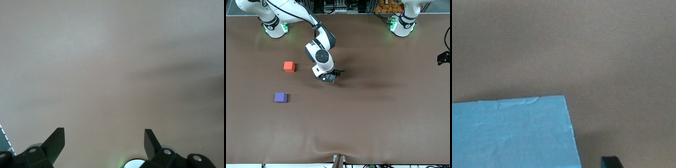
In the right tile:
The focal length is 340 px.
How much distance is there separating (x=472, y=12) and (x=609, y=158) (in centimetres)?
9.2

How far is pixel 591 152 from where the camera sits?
196mm

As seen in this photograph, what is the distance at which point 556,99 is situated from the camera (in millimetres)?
172

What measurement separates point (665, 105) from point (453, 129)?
0.111 metres

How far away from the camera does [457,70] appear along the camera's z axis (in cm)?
16.9

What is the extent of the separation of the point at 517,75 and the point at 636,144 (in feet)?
0.253

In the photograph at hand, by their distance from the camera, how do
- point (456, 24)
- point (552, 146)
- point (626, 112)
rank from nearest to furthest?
point (552, 146) → point (456, 24) → point (626, 112)

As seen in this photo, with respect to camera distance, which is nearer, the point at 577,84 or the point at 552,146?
the point at 552,146

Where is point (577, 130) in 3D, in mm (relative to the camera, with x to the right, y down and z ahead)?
(7, 25, 190)

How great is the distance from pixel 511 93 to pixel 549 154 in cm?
5.3

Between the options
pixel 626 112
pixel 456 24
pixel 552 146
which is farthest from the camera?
pixel 626 112

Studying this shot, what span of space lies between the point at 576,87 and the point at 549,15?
4.1cm

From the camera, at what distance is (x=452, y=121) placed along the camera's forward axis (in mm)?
155

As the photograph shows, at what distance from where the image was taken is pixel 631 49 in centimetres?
17.4

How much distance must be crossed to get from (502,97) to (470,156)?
0.163 feet

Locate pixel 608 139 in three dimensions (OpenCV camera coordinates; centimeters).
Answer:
(2.4, 3.0, 19.4)

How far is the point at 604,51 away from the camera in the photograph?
17.3 centimetres

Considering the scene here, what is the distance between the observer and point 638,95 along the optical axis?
0.185 m

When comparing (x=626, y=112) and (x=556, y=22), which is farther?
(x=626, y=112)

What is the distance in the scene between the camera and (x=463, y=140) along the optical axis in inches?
5.58

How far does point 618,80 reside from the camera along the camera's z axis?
180mm

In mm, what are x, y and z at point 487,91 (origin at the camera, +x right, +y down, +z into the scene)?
(-40, 4, 175)
